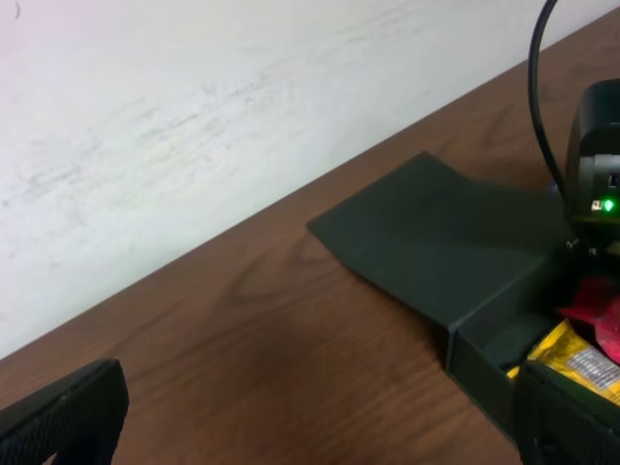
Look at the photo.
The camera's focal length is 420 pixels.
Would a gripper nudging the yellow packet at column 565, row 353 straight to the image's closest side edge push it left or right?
right
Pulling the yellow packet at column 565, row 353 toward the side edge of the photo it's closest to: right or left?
right
